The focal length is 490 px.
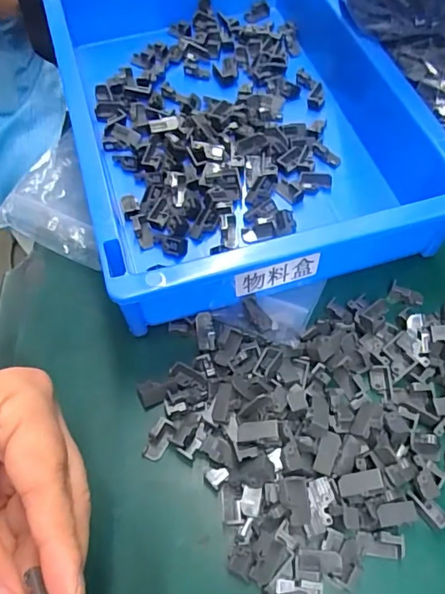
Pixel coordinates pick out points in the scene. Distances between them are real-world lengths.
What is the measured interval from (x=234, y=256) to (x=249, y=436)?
9.2 cm

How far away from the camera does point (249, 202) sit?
1.096 feet

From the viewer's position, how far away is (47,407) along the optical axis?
178mm

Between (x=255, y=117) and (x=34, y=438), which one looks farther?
(x=255, y=117)

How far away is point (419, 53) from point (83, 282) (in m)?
0.258

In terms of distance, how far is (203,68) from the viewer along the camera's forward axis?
1.334ft

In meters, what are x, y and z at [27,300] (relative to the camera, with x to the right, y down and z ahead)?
(-0.128, 0.002, 0.320)

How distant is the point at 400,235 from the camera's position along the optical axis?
268mm

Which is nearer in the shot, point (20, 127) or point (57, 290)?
point (57, 290)

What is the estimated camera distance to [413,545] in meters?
0.238

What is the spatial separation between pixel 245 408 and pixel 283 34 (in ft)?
1.051

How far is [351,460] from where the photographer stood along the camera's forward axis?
248 mm

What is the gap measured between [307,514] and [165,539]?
2.86 inches

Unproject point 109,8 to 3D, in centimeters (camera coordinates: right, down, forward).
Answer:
(-9.5, -23.9, 41.8)

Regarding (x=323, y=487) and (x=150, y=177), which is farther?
(x=150, y=177)

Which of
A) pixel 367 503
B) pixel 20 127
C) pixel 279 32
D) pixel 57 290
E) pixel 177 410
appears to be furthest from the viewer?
pixel 20 127

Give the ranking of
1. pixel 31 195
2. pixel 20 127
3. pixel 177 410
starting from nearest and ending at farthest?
pixel 177 410
pixel 31 195
pixel 20 127

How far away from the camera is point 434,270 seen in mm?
320

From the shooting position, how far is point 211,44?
1.368ft

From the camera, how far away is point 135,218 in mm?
319

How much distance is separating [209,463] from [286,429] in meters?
0.047

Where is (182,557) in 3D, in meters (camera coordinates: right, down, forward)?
(-0.020, 0.129, 0.238)

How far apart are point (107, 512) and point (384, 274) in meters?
0.212
